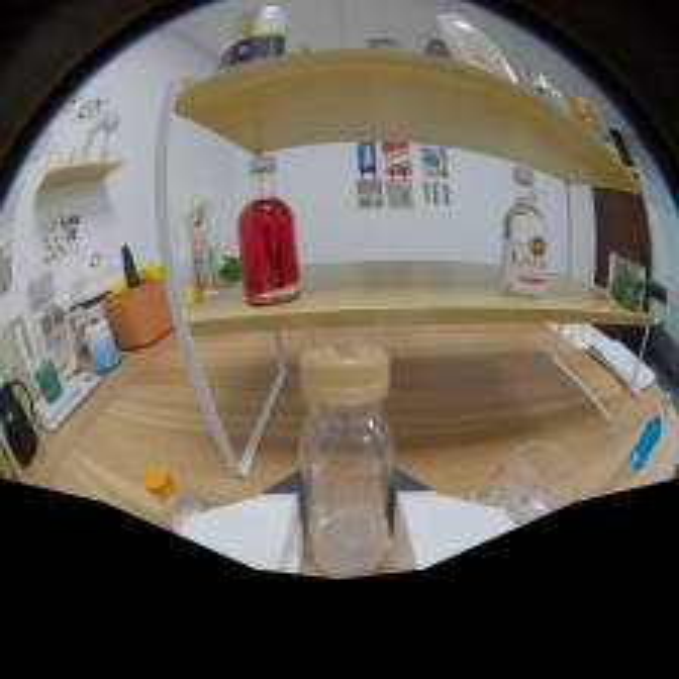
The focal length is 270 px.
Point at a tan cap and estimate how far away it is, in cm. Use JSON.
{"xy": [337, 374], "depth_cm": 8.5}
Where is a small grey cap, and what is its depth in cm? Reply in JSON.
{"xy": [522, 174], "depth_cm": 12.3}
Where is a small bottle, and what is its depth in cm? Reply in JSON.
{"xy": [268, 240], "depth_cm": 14.6}
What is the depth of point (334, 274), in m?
0.250
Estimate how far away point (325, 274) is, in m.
0.253
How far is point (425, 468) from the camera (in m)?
0.220
